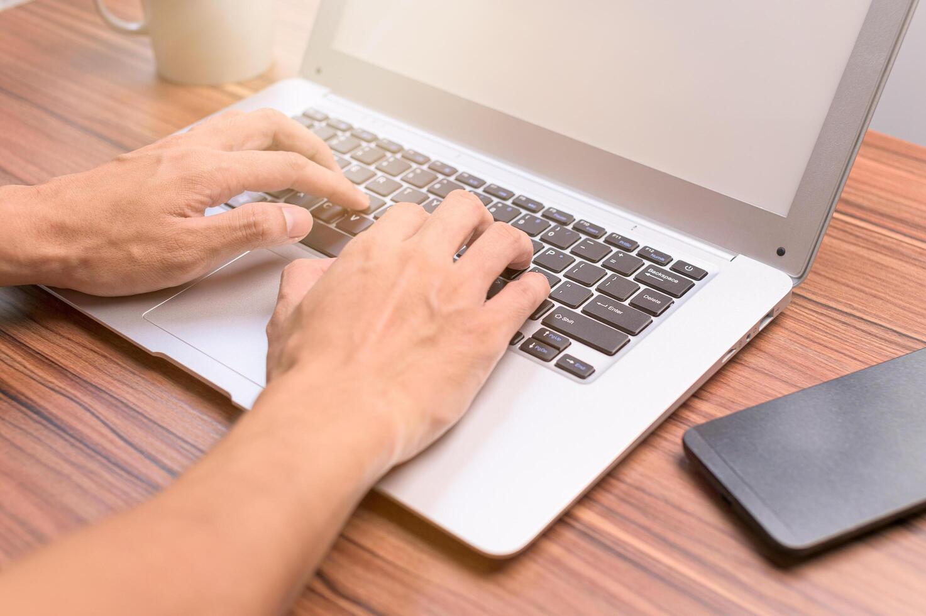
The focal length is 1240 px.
What is the maximum extent of the black keyboard key at (586, 330)? Answer: Probably 4.0 centimetres.
